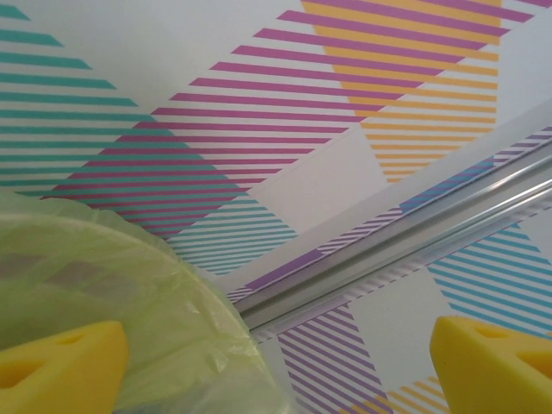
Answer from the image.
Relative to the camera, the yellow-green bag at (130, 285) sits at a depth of 194 millimeters.
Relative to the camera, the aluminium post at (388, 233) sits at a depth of 329 millimeters.
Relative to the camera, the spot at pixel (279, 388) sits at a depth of 227 millimeters.
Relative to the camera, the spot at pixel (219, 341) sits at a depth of 225 millimeters.
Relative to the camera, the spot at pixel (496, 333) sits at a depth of 77 millimeters.
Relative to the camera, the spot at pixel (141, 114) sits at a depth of 165 millimeters.
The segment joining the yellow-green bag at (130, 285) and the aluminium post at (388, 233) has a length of 238 millimeters.
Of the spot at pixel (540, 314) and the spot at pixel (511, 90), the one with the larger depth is the spot at pixel (540, 314).
